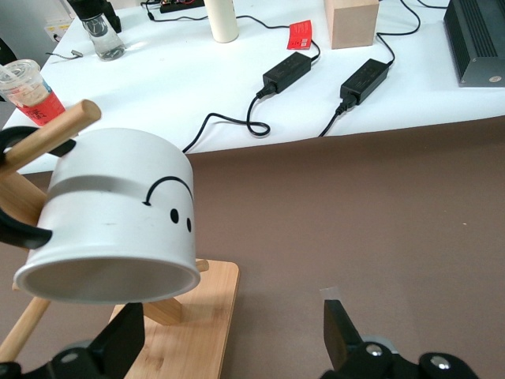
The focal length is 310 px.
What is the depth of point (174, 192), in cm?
18.1
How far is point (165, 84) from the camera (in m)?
0.718
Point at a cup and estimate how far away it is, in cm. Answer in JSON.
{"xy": [27, 90], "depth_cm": 61.3}
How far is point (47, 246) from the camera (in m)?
0.143
